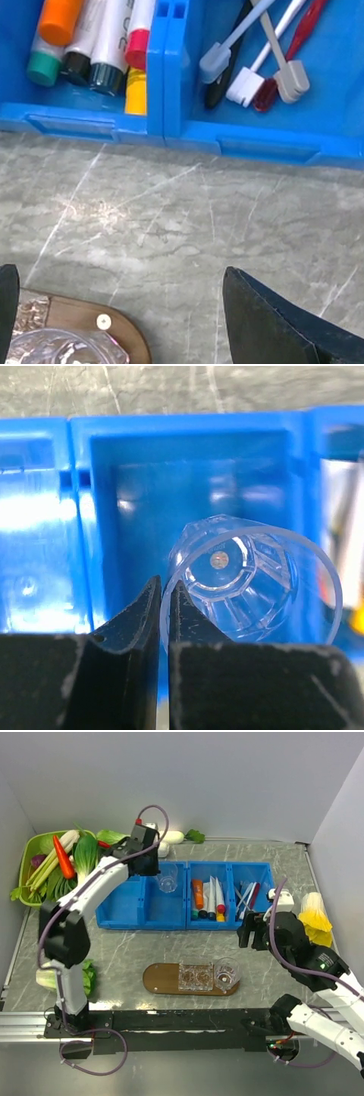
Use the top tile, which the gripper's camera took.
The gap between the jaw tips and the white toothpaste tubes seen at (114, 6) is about 11.4 inches.
